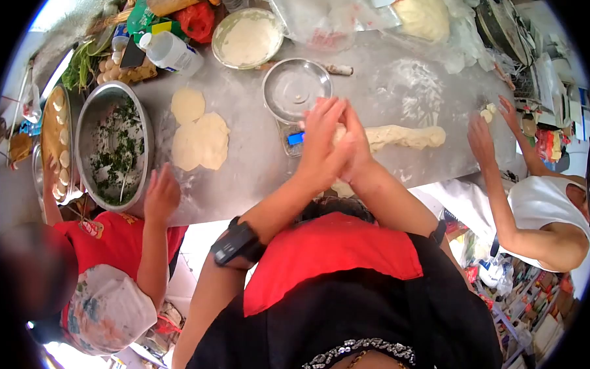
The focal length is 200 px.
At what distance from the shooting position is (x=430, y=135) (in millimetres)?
479

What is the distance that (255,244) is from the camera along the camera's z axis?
289 millimetres

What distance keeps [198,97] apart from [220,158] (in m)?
0.181

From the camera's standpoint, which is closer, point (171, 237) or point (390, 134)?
point (390, 134)

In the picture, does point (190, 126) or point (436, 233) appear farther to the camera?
point (190, 126)

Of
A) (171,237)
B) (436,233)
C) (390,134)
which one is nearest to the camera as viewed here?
(436,233)

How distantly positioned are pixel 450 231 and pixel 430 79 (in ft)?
5.244

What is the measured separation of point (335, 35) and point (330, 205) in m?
0.437

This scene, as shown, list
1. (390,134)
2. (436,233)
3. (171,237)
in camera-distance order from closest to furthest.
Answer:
(436,233) → (390,134) → (171,237)

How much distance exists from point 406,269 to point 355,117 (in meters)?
0.214

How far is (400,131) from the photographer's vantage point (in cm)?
47.7

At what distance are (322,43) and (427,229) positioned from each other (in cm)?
47.7

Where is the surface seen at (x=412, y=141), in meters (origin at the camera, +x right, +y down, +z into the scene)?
(0.332, -0.121, 0.487)

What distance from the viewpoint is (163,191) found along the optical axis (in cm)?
38.3

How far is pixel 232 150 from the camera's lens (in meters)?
0.505

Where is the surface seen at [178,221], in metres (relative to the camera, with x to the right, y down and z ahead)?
(-0.372, 0.117, 0.555)

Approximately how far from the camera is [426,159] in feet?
1.763

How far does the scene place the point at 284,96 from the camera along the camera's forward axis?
1.378 feet

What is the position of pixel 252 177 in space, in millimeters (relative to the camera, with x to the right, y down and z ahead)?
(-114, -20, 527)

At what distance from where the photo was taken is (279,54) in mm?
432

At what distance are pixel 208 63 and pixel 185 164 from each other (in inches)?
11.35

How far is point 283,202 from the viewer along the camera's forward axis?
0.280 m
